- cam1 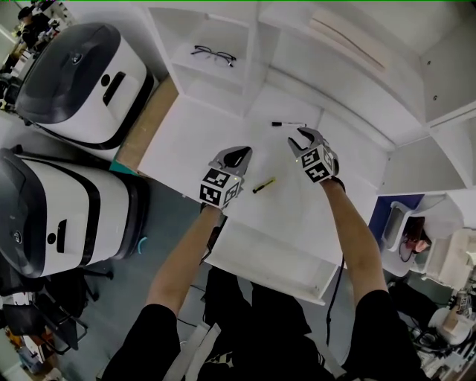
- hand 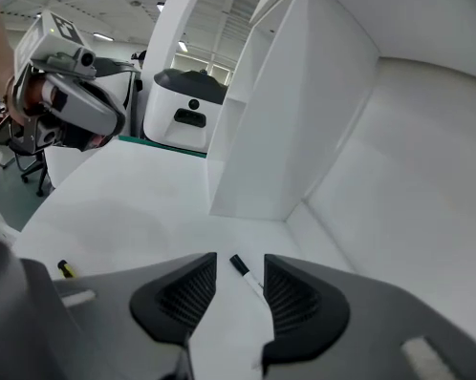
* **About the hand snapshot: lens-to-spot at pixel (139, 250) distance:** 8.1 inches.
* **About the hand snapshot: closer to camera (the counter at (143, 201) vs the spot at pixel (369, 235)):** The spot at pixel (369, 235).
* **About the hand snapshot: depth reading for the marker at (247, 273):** 9.6 inches.
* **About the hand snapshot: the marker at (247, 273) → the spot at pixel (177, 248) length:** 5.3 inches.
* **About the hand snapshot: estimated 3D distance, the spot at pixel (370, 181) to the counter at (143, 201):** 18.8 inches.
